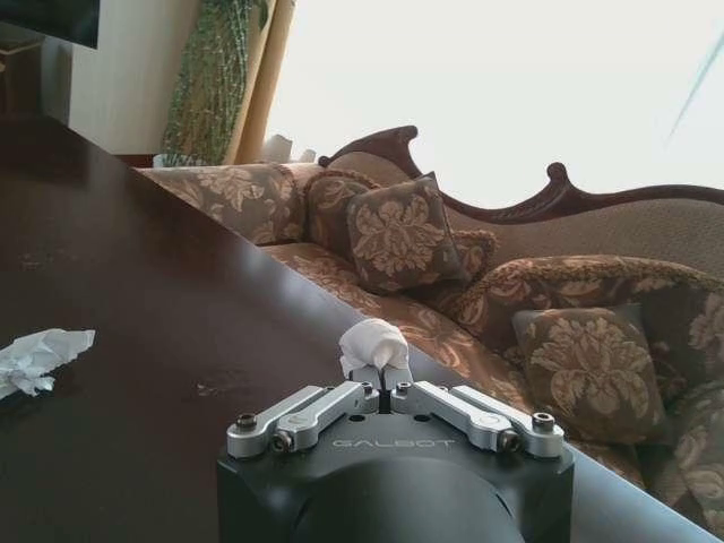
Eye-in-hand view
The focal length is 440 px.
- depth to the spot at (695,104): 6 ft
- d_depth(the spot at (684,196), the spot at (135,408)): 3 ft
- camera-to-spot at (534,255) distance: 5 ft
